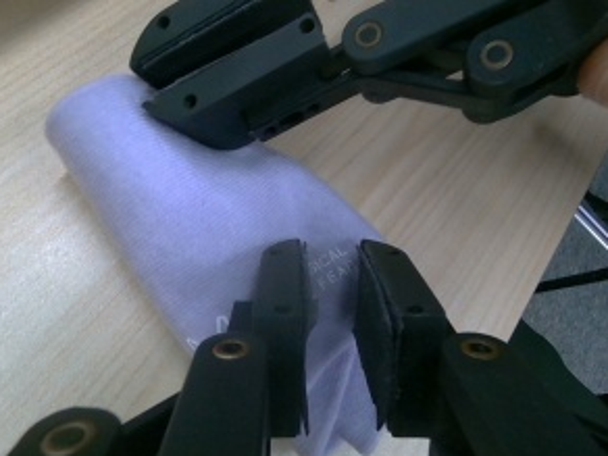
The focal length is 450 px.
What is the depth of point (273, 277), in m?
0.08
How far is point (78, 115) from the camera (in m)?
0.09
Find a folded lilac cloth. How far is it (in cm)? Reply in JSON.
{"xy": [190, 223], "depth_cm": 8.9}
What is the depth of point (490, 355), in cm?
6.5
